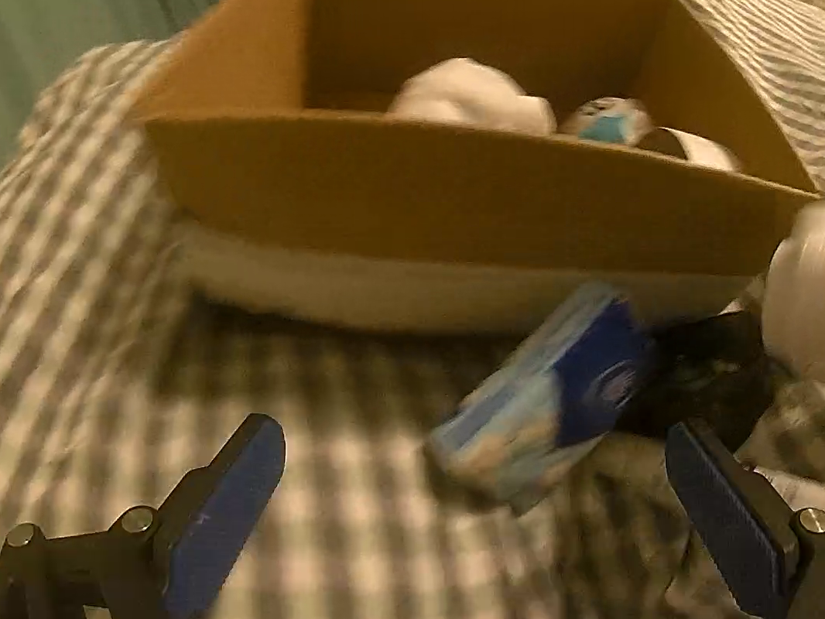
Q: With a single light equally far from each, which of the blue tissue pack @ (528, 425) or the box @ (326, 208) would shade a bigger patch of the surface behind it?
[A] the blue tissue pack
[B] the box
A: [B]
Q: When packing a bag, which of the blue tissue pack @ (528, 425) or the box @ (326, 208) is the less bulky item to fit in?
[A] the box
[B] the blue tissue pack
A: [B]
